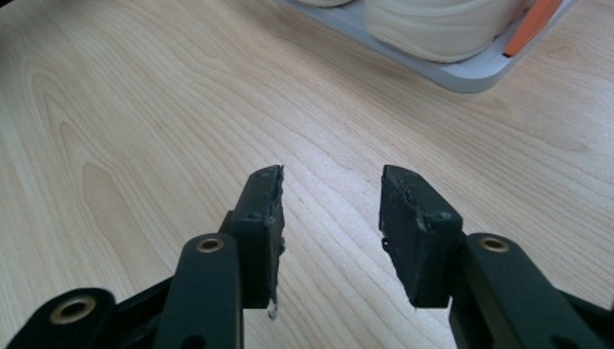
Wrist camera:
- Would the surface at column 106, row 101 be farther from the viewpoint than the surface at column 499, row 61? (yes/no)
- yes
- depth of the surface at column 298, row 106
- The depth is 22.7 cm.
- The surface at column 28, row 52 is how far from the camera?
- About 32.8 cm from the camera.
